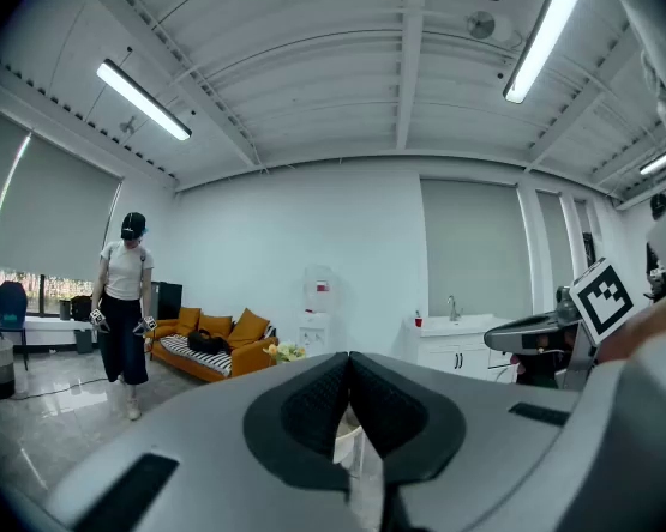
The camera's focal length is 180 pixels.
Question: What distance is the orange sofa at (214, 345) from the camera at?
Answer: 1.57 m

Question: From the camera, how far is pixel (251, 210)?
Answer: 2.27 m

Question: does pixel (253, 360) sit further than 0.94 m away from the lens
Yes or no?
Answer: Yes

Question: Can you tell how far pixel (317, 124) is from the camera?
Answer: 1.71 m

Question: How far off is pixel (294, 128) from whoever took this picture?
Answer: 1.78 m

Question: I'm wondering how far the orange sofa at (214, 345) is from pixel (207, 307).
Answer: 0.90 m

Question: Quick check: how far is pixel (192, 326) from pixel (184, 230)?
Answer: 1.62 m

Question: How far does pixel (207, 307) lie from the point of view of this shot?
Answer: 2.25 m

